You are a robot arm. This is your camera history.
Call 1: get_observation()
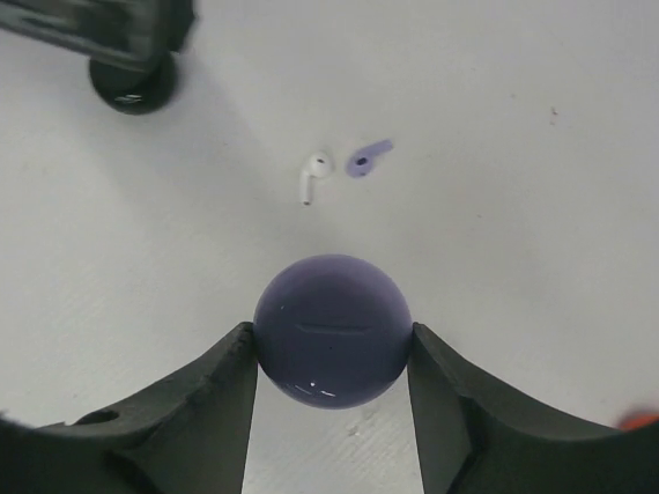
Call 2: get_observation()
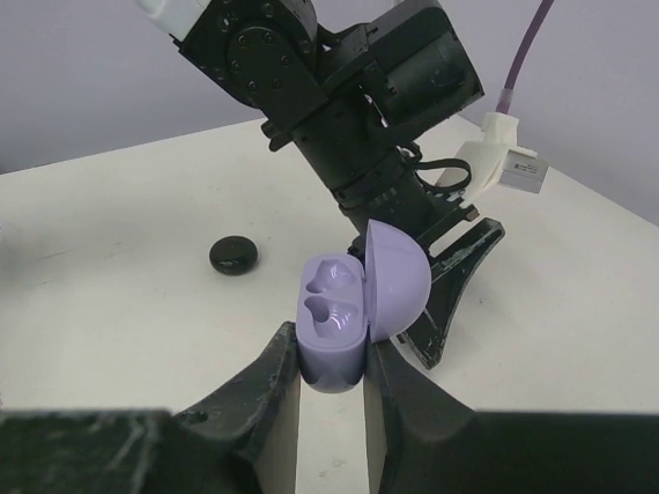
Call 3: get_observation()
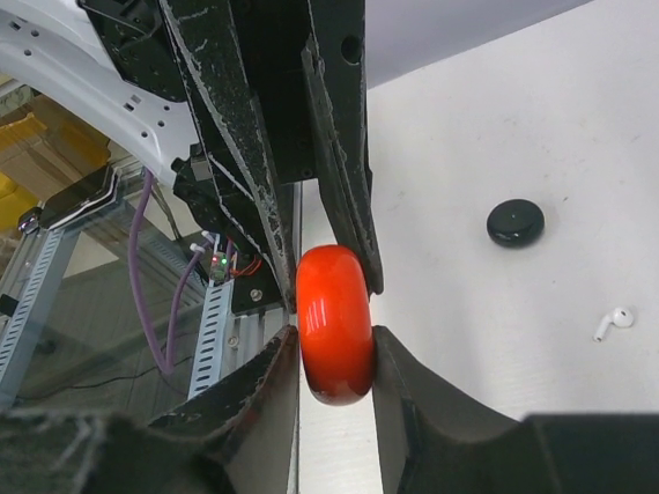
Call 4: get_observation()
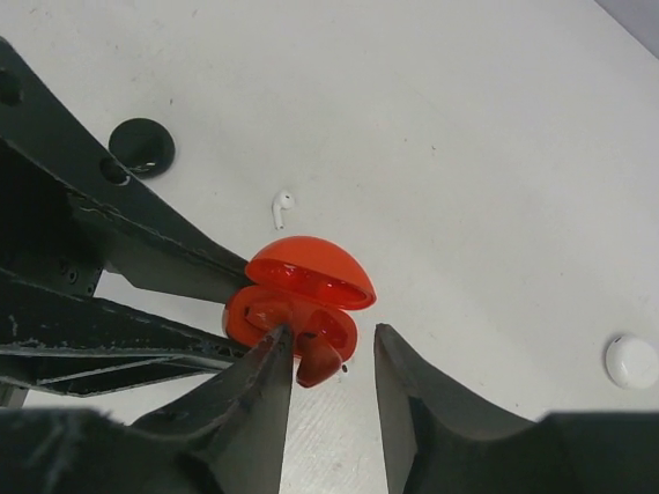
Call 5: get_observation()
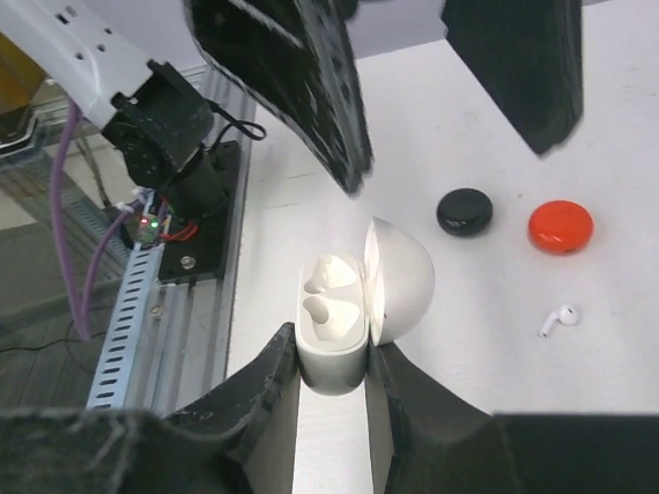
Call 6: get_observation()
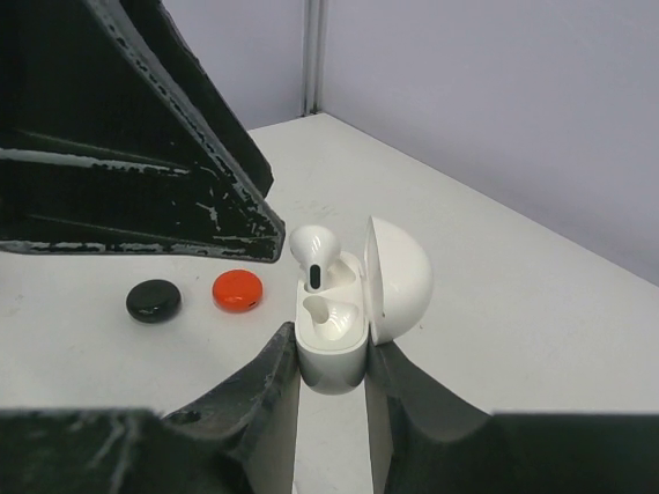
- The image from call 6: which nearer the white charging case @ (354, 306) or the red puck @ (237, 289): the white charging case
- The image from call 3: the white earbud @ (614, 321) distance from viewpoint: 0.333 meters
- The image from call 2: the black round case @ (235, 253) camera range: 0.456 meters
